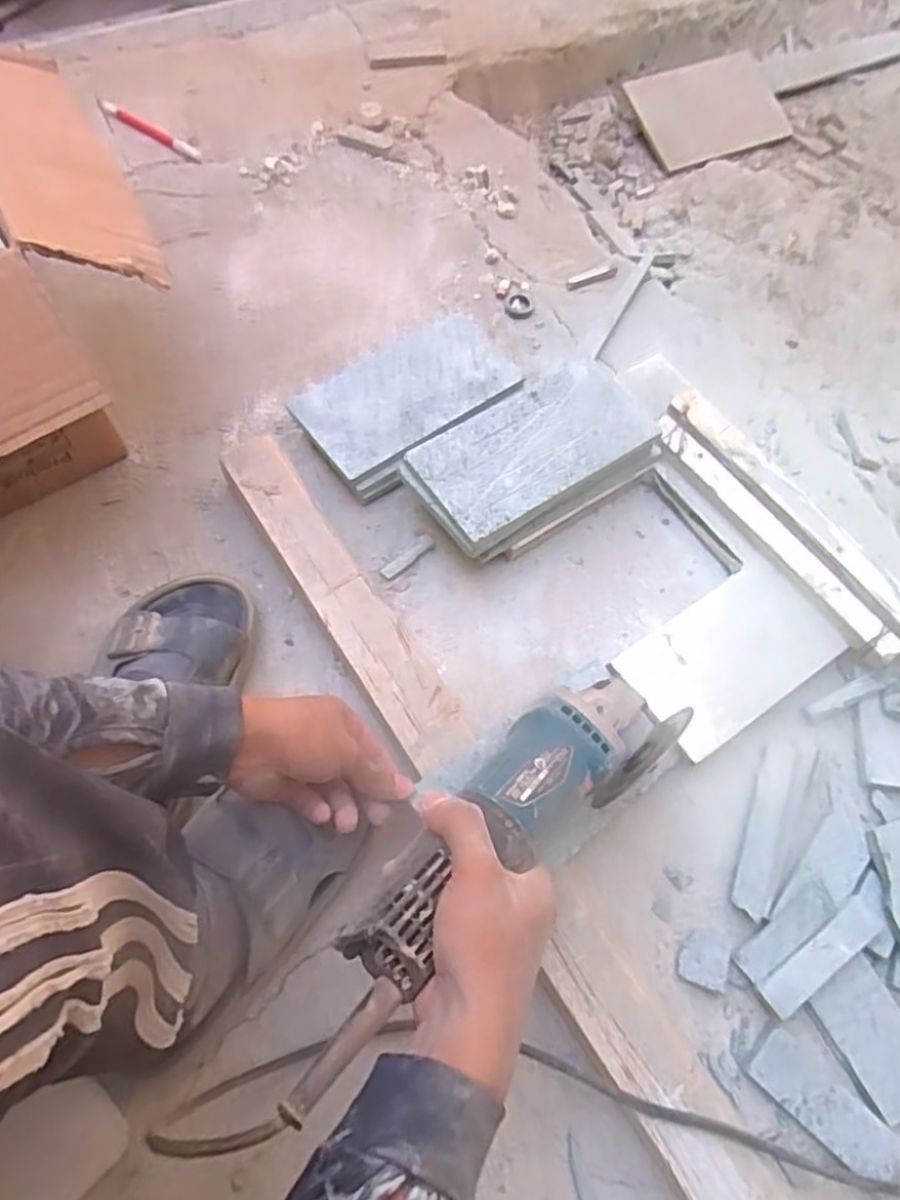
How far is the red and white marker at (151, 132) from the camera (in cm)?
84.3
